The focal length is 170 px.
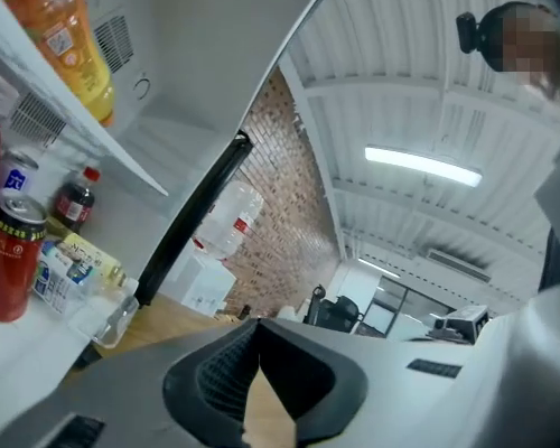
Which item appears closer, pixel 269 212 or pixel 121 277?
pixel 121 277

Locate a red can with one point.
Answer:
(6, 260)

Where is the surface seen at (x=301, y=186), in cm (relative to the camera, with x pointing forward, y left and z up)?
(215.9, -28.3, 48.0)

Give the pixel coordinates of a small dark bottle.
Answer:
[75,197]

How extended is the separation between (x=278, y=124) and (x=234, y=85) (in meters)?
1.47

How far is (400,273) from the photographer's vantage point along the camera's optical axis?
13.438 feet

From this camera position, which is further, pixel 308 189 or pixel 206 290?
pixel 308 189

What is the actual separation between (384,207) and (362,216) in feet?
2.27

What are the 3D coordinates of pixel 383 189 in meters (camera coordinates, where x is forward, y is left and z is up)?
(2.613, -1.707, 0.564)

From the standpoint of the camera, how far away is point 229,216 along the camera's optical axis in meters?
0.88

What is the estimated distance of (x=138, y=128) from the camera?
0.26 meters

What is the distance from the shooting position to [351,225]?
4115 mm

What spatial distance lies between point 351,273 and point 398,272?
1299 mm

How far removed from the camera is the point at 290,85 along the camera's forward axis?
1.47 metres

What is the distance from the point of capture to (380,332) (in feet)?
12.57

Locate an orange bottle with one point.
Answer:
(70, 28)

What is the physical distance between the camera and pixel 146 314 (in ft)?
0.95

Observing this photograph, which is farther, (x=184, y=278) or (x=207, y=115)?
(x=184, y=278)

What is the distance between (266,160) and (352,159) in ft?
5.25

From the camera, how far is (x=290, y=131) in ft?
5.50
